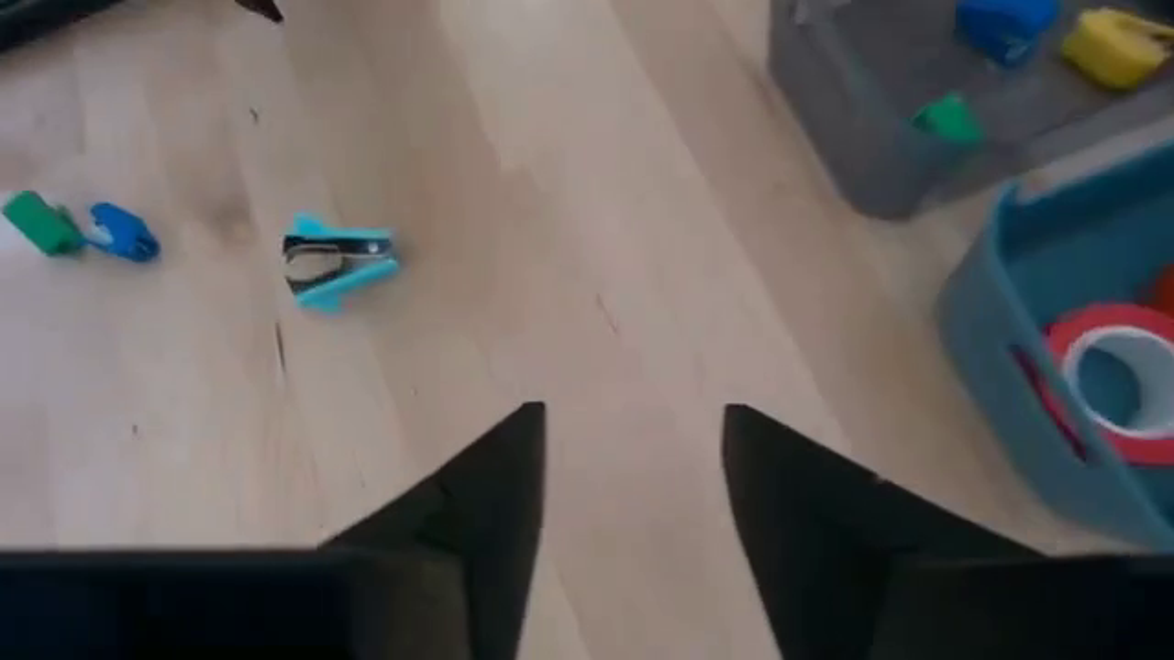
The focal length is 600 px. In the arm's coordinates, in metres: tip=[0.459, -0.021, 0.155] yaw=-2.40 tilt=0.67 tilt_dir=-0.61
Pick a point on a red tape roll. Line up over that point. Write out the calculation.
Red tape roll: pixel (1114, 373)
Spot straight below the gripper: (669, 477)
Offset right in the picture ≈ 0.185 m
Offset up in the picture ≈ 0.041 m
Picture right, in the arm's axes = (cos(yaw), sin(yaw)) = (cos(-2.40), sin(-2.40)) = (-0.737, -0.675)
Picture up, in the arm's axes = (-sin(yaw), cos(yaw)) = (0.675, -0.737)
Move = offset right × picture right + offset up × picture up = 0.185 × (-0.737, -0.675) + 0.041 × (0.675, -0.737) = (-0.109, -0.155) m
New position = tip + move = (0.459, -0.021) + (-0.109, -0.155) = (0.350, -0.176) m
Length of the move = √((-0.109)² + (-0.155)²) = 0.189 m
Already lined up (within 0.02 m)? 0.189 ≥ 0.02, so no
